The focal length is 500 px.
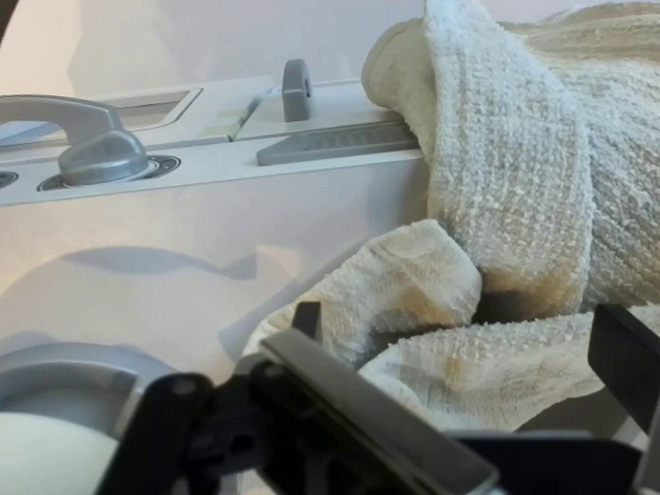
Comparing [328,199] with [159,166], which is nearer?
[328,199]

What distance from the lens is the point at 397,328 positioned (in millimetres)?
208

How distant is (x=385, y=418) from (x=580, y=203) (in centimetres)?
12.0

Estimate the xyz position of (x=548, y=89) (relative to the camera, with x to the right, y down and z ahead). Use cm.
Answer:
(7.7, -5.6, 17.3)

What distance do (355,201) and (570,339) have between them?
0.096 metres

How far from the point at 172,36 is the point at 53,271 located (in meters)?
0.454

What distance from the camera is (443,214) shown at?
177mm

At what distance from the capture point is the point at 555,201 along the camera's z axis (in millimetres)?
170

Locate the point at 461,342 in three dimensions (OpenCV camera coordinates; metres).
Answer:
(0.053, 0.038, 0.198)

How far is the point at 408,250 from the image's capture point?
184mm

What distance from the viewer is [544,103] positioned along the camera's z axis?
17.1cm

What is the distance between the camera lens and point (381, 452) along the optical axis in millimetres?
79

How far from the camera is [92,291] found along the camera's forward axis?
20.0cm

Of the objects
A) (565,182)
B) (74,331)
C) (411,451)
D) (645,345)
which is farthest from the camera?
(74,331)

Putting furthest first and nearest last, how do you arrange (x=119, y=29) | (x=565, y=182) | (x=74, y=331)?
1. (x=119, y=29)
2. (x=74, y=331)
3. (x=565, y=182)

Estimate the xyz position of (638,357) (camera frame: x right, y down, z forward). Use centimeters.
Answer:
(8.3, 3.0, 13.0)

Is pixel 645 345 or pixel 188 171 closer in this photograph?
pixel 645 345

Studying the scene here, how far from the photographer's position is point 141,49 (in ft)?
1.899

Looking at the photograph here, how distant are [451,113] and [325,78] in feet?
1.443

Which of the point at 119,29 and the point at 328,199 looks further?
the point at 119,29

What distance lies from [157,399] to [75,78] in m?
0.593

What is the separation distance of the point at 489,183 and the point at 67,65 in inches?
22.45

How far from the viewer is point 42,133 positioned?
318mm
